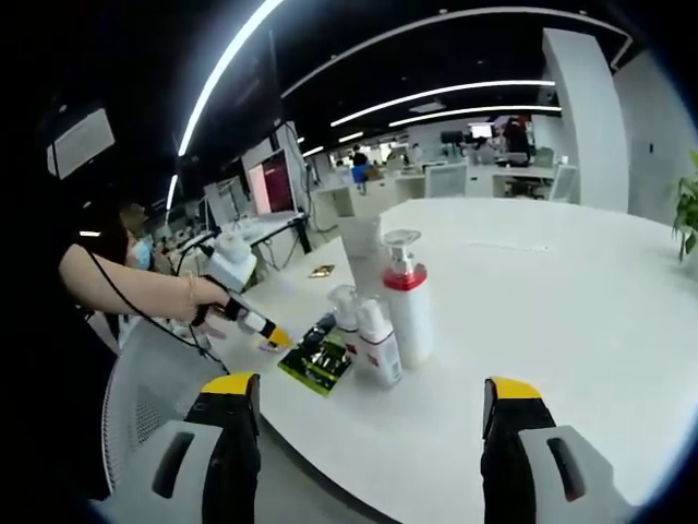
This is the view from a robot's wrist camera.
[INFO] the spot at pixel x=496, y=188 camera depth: 2.1 m
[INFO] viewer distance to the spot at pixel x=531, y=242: 0.5 m
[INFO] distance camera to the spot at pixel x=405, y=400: 0.2 m
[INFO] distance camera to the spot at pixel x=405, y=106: 4.3 m
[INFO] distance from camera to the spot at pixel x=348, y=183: 3.2 m
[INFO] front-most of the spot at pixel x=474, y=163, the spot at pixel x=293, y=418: the spot at pixel x=293, y=418
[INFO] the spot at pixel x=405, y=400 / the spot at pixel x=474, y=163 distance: 3.8 m
